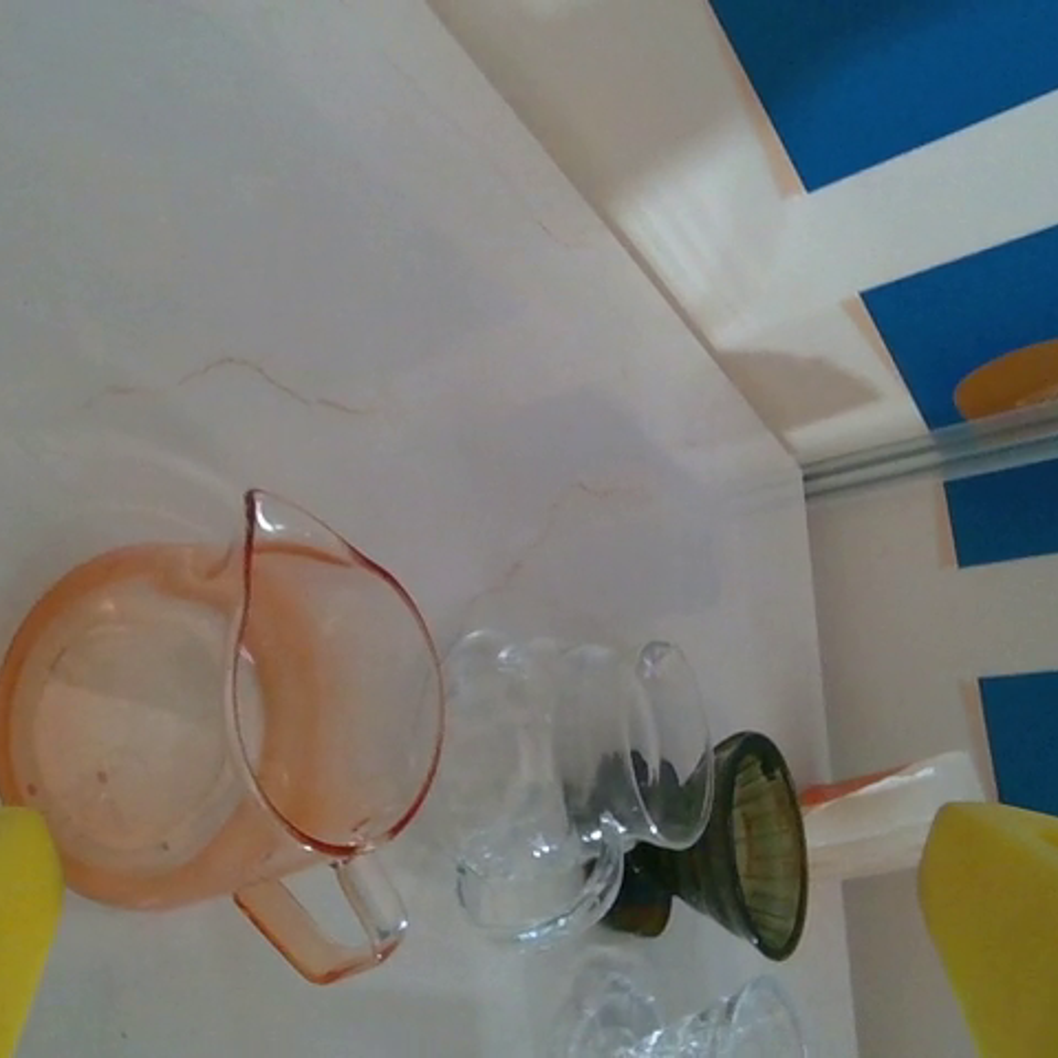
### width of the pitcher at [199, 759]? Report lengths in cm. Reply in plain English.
In reality, the pitcher at [199, 759] is 12.0cm wide.

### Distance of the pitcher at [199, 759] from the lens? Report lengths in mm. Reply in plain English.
The depth of the pitcher at [199, 759] is 272mm.

